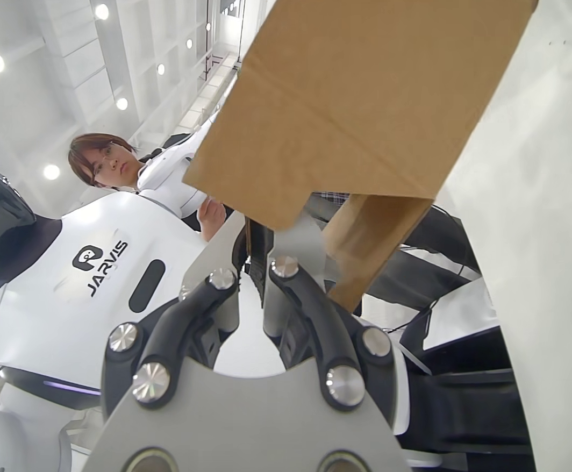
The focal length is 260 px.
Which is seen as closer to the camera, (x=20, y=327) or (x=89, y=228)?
(x=20, y=327)

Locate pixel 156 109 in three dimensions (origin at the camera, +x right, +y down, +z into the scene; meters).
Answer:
(-2.937, -2.847, 5.214)

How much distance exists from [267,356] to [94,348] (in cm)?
22.0

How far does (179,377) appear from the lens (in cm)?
6.0

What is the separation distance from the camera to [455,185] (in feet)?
1.508

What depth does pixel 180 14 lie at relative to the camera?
15.337 feet

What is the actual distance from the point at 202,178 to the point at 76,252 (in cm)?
30.8

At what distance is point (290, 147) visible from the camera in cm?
7.9

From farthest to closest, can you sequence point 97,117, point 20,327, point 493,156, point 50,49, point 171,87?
1. point 171,87
2. point 97,117
3. point 50,49
4. point 493,156
5. point 20,327

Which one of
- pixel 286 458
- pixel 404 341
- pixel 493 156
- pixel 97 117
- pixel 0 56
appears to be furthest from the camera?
pixel 97 117

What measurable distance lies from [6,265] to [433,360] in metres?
0.991

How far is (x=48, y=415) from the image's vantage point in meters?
0.281

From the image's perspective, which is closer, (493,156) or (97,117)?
(493,156)

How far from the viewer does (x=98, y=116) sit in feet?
12.837

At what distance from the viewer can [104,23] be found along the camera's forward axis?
10.997 ft

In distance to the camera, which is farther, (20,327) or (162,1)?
(162,1)

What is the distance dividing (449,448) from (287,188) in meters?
0.863

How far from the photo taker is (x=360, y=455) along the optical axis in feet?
0.177

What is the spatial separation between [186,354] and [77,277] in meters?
0.301

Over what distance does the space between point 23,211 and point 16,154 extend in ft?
15.079

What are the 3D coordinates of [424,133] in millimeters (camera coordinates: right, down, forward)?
(51, -38, 95)

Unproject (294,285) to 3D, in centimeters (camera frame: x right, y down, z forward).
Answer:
(0.2, 1.5, 8.3)

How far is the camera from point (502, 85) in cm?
37.0
